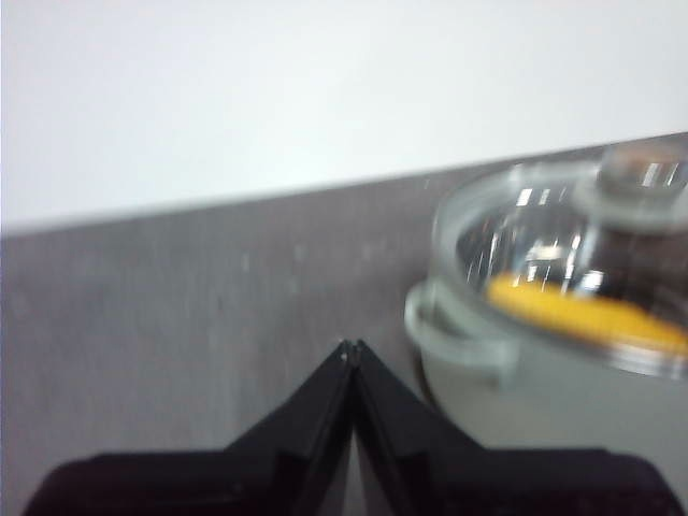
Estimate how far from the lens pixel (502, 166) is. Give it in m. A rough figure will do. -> 0.79 m.
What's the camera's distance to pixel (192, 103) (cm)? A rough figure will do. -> 66 cm.
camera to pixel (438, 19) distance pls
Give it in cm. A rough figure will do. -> 68 cm.
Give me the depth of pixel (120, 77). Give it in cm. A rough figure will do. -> 63 cm.
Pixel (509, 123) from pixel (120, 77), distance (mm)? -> 571 mm.
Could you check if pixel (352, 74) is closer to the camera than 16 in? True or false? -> False.
